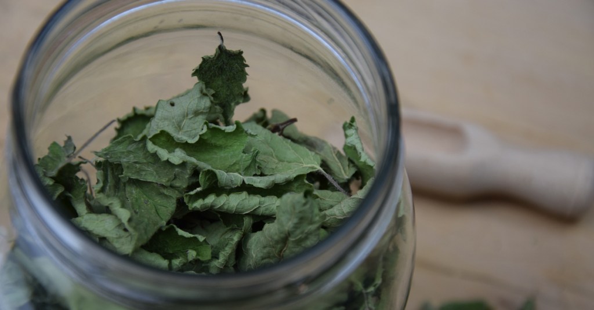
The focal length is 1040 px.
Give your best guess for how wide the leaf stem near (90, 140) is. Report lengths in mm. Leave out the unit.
1

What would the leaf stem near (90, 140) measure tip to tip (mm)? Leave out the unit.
14

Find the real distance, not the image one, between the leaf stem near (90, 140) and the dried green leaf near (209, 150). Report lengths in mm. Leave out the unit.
32

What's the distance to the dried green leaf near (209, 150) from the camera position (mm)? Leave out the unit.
227

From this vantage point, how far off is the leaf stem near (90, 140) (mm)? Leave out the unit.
241

